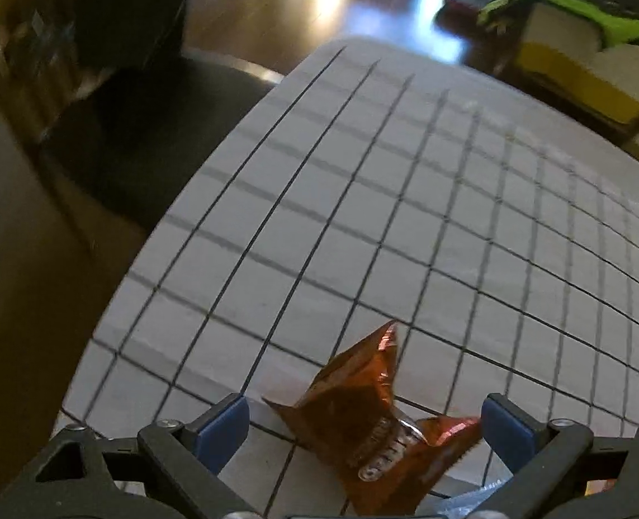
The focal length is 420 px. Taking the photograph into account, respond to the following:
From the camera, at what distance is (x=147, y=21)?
2.427ft

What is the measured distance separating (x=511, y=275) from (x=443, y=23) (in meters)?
2.37

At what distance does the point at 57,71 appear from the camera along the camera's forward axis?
736 millimetres

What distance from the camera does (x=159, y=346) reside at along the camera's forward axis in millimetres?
235

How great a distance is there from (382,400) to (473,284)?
14.8 cm

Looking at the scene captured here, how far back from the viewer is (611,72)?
4.324 feet

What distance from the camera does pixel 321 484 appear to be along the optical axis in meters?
0.21

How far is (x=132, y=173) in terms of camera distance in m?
0.67

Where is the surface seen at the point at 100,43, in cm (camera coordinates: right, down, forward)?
(-46.4, -45.5, 70.3)

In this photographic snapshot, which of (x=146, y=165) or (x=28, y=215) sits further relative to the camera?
(x=28, y=215)

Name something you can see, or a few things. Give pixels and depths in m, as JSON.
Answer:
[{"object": "crumpled brown foil snack bag", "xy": [370, 430], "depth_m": 0.173}, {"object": "black jacket", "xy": [136, 38], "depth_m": 0.752}, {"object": "checked tablecloth", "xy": [426, 206], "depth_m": 0.315}]

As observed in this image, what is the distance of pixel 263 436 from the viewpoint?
217 millimetres

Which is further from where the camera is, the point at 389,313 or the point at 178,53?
the point at 178,53

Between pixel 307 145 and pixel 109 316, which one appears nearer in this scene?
pixel 109 316

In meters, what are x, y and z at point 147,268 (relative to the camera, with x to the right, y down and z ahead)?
(-0.113, 0.004, 0.259)

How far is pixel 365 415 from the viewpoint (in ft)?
0.57

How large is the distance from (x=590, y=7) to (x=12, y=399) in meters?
2.29
